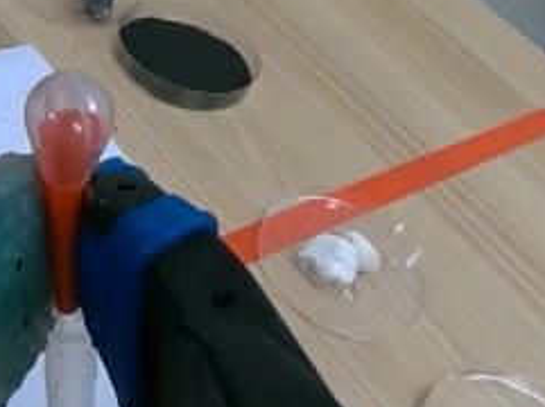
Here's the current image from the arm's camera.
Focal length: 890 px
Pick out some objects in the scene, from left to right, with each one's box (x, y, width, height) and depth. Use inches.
1. clear petri dish: [113, 2, 147, 109]; 21.2 in
2. clear petri dish: [256, 197, 169, 144]; 17.3 in
3. white cotton ball: [296, 233, 61, 54]; 17.1 in

